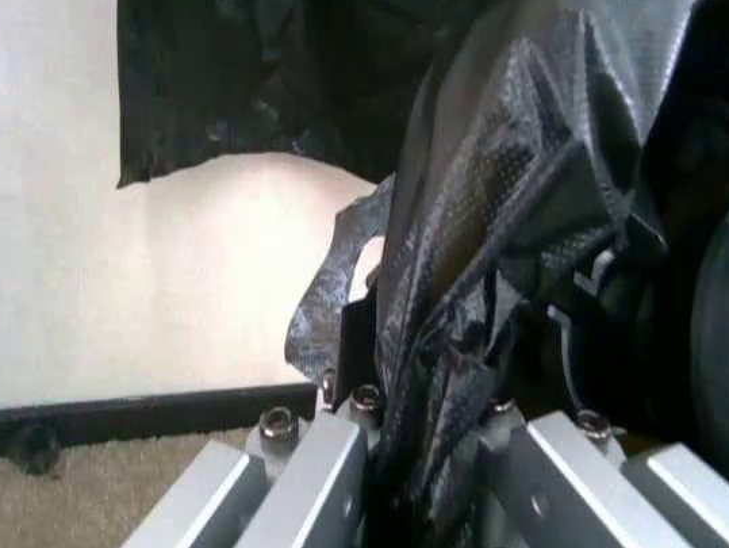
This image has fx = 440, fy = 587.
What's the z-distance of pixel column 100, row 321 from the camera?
about 46.4 centimetres
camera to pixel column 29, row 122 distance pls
about 36.2 centimetres
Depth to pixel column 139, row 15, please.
about 28.7 centimetres
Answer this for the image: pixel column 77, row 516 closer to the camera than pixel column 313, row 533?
no
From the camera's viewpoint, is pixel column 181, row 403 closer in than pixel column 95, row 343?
no
